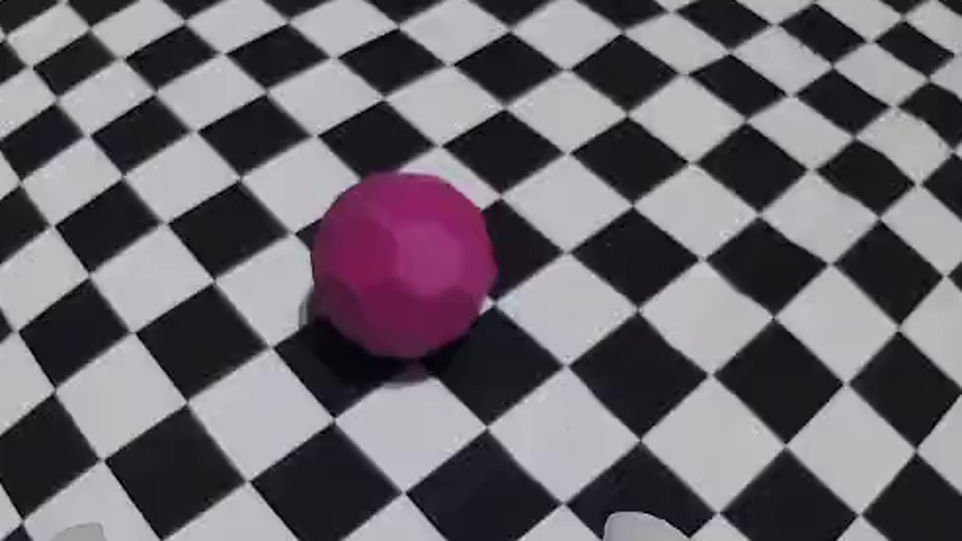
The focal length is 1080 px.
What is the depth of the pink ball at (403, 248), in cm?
19.4
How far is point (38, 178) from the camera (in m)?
0.22
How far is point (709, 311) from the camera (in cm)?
21.3
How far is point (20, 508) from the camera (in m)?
0.18
